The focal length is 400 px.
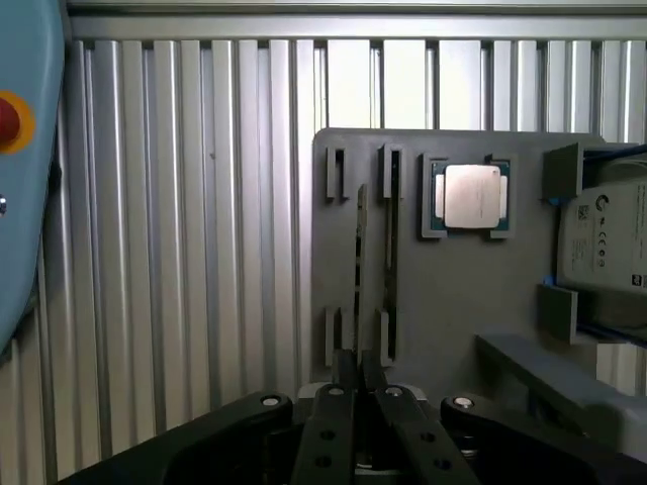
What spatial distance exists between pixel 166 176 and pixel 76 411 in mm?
179

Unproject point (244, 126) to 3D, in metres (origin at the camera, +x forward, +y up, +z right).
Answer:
(0.276, 0.084, -0.055)

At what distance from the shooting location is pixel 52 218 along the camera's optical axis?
10.76 inches

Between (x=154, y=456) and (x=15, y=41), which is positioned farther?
(x=15, y=41)

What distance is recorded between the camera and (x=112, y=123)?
0.272m

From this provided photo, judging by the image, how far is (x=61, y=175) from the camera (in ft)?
0.891

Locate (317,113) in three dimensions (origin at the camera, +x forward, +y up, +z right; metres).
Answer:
(0.277, 0.093, -0.003)

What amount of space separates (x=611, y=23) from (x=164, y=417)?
1.394 ft

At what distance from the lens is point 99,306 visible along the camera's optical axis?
277 mm

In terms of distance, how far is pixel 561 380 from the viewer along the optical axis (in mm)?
190

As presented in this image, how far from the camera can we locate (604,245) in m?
0.230

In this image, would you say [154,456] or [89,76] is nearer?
[154,456]

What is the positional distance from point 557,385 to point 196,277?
0.224 metres

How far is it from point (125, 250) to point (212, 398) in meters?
0.121

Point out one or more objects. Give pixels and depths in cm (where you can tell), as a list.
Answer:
- ram [359, 259]
- silver hard drive [607, 237]: 22.8 cm
- grey holder plate [445, 302]: 27.6 cm
- processor chip [472, 195]: 26.0 cm

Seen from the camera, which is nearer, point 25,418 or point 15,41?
point 15,41

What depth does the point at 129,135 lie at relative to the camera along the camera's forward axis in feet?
0.897

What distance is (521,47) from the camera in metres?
0.279
